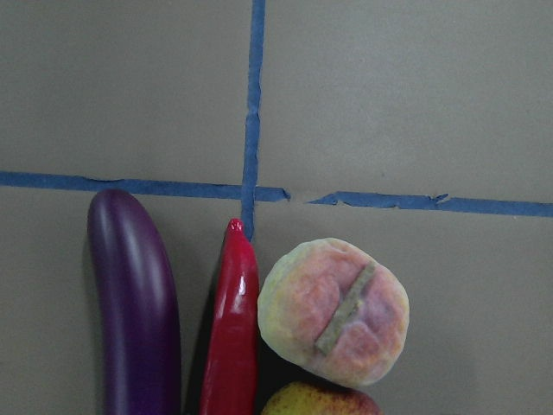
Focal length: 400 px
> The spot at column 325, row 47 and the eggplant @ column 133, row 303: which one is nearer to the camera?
the eggplant @ column 133, row 303
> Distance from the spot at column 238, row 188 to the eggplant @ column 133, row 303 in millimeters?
roughly 98 millimeters
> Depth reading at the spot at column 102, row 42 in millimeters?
roughly 292 millimeters
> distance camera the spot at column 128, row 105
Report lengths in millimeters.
roughly 281 millimeters
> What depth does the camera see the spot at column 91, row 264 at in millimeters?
roughly 254 millimeters
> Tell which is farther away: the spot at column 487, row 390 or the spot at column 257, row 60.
the spot at column 257, row 60
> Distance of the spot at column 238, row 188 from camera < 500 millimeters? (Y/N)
Y
